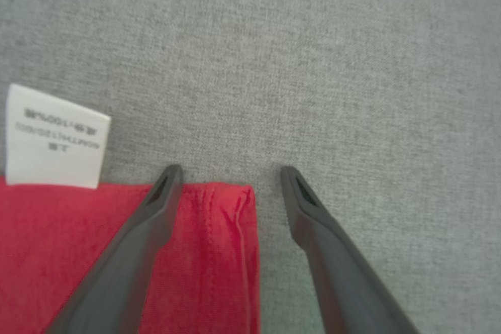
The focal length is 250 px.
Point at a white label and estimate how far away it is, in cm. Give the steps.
Position in the image: (52, 137)
Edges: (4, 133), (107, 138)
Span in the image = √((107 − 4)² + (138 − 133)²) = 103 px
Actual span ≈ 2.9 cm
Distance = focal length × actual span ÷ span in the image = 250 × 2.9 ÷ 103 = 7.0 cm
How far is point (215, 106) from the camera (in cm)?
9.6
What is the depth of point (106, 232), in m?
0.084
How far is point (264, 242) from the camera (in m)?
0.093
